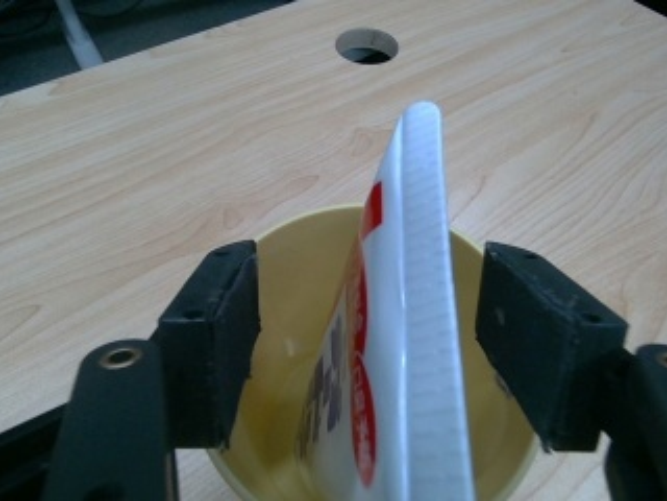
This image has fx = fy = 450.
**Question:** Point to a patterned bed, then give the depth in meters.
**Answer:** I can't see the patterned bed here.

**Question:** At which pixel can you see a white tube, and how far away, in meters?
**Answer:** [411, 314], 0.050 m

